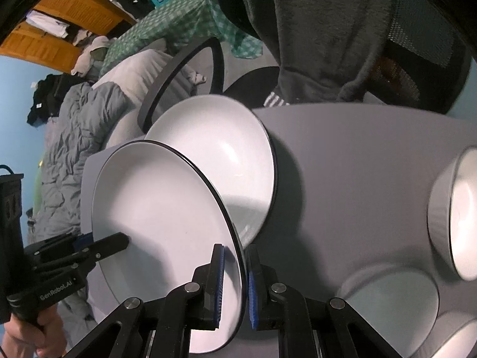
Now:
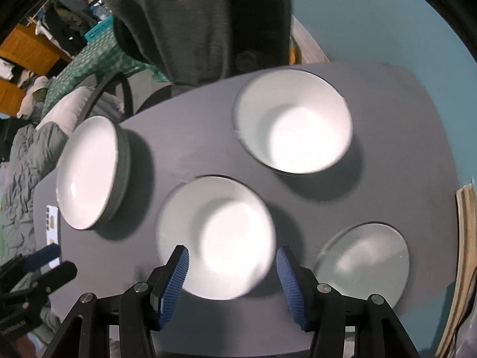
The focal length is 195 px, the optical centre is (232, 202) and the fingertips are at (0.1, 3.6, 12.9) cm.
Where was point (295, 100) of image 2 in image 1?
[466, 173]
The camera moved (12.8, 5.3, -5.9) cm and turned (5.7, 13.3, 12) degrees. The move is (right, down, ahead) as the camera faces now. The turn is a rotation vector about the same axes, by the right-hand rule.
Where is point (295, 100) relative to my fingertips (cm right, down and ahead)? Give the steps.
Match in image 1: (466, 173)
Lens distortion: too large to triangulate
Depth ≈ 18.6 cm
Right of the camera ≈ 7.0 cm
Down from the camera ≈ -11.3 cm
From the fingertips = (right, down, depth) - fingertips = (7.0, -11.3, 18.6) - (0.1, 3.6, 12.9) = (6.9, -14.9, 5.7) cm
If I closed now, would that point be between the fingertips? no
